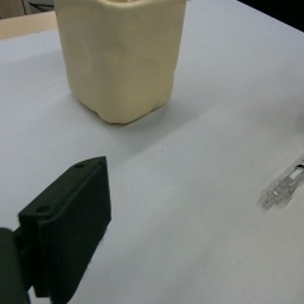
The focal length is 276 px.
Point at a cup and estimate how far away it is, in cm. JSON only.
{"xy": [118, 57], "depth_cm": 20.2}
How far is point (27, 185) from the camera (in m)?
0.20
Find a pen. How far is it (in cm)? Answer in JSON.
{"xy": [295, 176], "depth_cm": 25.1}
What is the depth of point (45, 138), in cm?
23.8
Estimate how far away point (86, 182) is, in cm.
8.1
